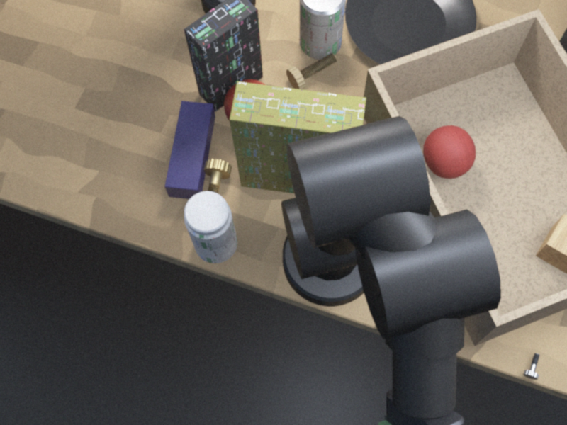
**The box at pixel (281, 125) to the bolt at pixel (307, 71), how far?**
about 260 millimetres

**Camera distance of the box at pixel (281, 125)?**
about 908 millimetres

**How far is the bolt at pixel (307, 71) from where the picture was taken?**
about 1142 millimetres

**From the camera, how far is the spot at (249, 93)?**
about 925 millimetres

